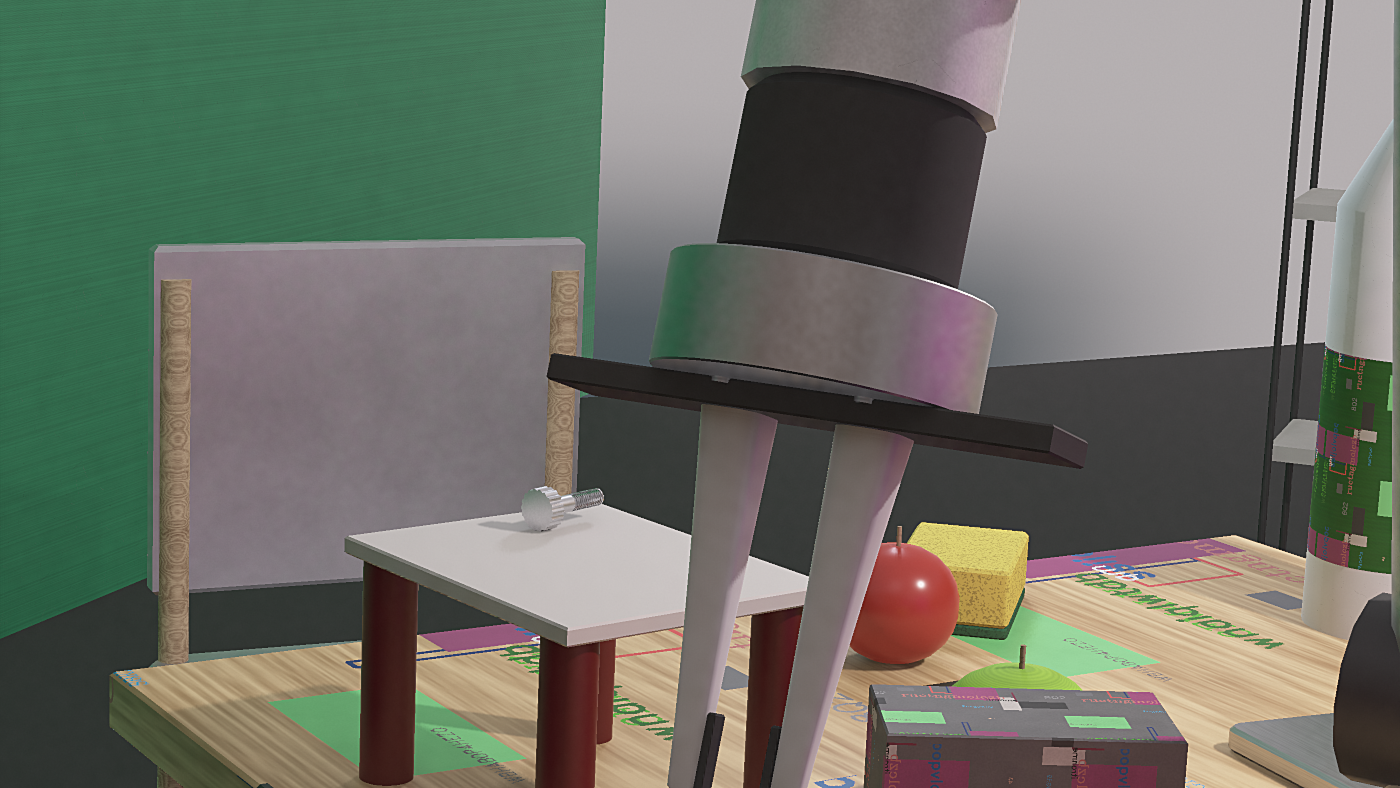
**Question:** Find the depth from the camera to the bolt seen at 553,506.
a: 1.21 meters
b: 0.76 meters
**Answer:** a

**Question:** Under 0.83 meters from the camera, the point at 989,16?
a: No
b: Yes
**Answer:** b

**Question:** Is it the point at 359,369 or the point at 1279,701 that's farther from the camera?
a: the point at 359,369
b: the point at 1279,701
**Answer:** a

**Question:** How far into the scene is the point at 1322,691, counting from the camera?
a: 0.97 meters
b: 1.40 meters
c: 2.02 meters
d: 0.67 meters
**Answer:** b

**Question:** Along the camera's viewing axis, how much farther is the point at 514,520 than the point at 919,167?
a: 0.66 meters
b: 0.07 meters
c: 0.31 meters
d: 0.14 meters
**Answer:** a

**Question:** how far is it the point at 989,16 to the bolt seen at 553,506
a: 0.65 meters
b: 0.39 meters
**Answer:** a

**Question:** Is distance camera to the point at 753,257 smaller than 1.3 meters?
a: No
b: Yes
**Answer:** b

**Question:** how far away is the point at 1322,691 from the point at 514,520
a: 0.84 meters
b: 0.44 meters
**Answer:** b

